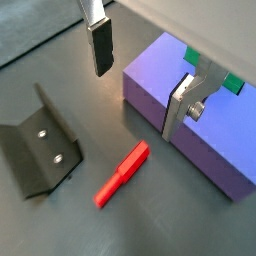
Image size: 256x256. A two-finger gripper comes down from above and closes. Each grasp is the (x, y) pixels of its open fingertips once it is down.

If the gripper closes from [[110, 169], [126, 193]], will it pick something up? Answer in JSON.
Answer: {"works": true}

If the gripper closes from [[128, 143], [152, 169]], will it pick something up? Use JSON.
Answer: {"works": true}

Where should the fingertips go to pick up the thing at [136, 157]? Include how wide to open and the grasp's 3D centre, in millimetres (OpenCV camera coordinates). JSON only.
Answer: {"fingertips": [[114, 163], [132, 188]], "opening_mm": 42, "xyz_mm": [-3, 55, 241]}

